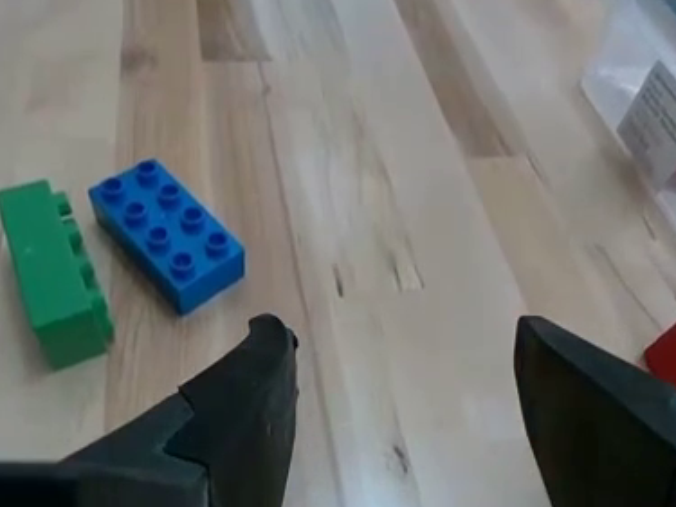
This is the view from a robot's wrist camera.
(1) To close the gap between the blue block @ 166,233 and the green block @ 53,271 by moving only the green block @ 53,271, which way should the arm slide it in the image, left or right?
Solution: right
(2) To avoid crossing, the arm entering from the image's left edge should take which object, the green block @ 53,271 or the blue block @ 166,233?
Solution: the green block
